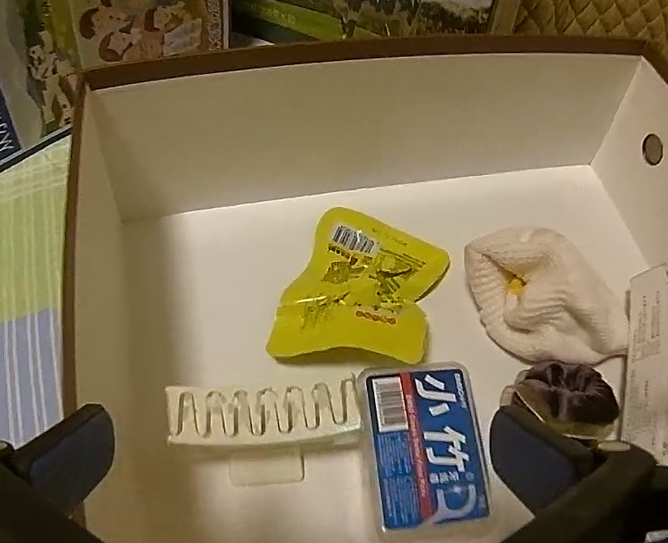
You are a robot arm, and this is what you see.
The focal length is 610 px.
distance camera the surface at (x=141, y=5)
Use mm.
374 mm or so.
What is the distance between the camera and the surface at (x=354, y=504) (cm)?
About 27.9 cm.
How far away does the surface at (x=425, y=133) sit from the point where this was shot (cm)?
Its depth is about 36.4 cm.
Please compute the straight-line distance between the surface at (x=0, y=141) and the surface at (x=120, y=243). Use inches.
It comes to 5.1 in.
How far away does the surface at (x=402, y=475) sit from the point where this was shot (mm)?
It's roughly 258 mm from the lens.
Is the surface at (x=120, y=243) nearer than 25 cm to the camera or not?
No
